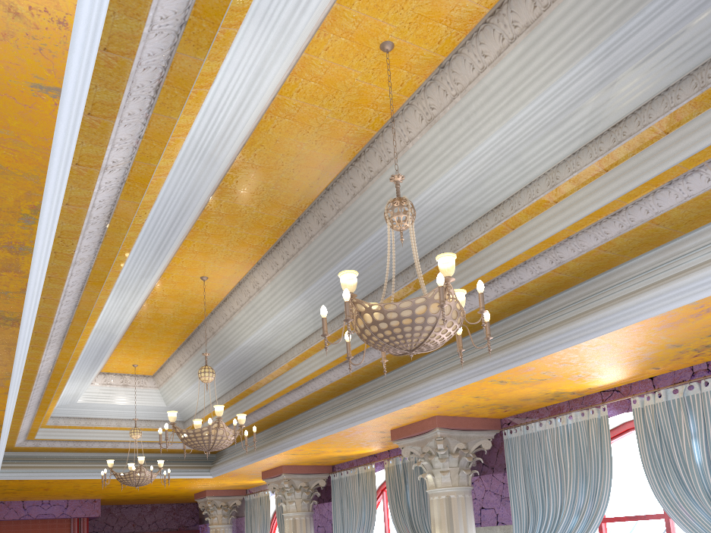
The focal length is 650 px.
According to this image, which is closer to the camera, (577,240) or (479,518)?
(577,240)

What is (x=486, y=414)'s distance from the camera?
8021mm

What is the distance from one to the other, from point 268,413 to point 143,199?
5930mm

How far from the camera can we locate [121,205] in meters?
4.22

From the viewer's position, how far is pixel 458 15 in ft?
15.0

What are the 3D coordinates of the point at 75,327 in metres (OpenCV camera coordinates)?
(-2.60, 0.55, 6.08)

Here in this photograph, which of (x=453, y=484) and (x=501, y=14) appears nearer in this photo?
(x=501, y=14)

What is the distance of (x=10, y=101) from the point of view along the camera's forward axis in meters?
2.29

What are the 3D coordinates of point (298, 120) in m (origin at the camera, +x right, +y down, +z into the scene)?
(-0.43, -1.06, 5.37)

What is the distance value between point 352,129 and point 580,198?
1834mm

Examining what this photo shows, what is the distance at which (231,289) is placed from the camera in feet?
27.0

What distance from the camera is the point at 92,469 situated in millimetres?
11687

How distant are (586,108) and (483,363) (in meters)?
2.47

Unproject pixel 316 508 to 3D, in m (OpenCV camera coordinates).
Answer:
(-0.80, 4.81, 12.46)

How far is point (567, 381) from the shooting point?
6.59 meters

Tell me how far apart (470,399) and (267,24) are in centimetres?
456

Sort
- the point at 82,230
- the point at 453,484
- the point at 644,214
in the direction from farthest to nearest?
1. the point at 453,484
2. the point at 644,214
3. the point at 82,230

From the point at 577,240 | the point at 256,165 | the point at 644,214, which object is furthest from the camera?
the point at 256,165

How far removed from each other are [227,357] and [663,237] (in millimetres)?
6059

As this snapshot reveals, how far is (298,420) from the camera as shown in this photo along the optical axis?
33.2 feet

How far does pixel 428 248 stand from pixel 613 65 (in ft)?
7.16

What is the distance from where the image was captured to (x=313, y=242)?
669cm

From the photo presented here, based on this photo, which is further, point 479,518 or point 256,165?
point 479,518
